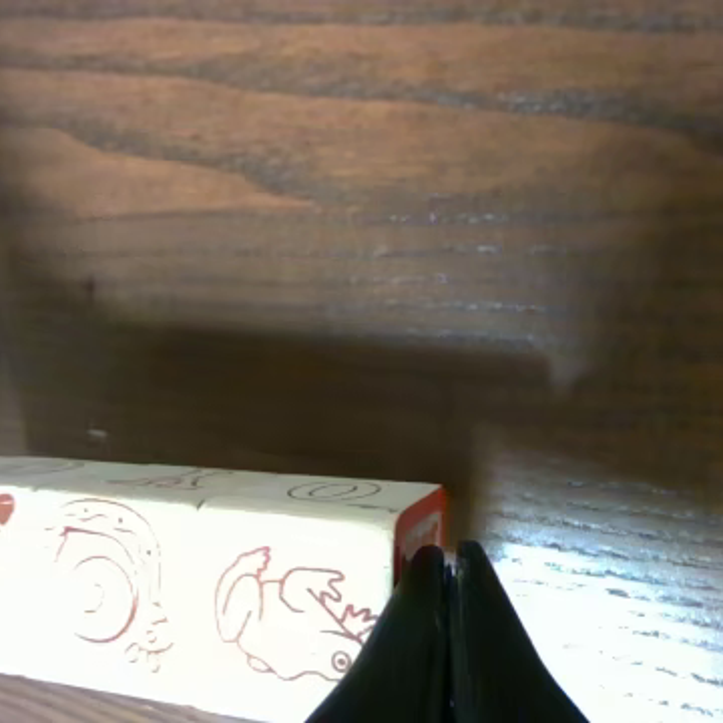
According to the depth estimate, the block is 9.0 centimeters from the camera.
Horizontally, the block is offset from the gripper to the left.
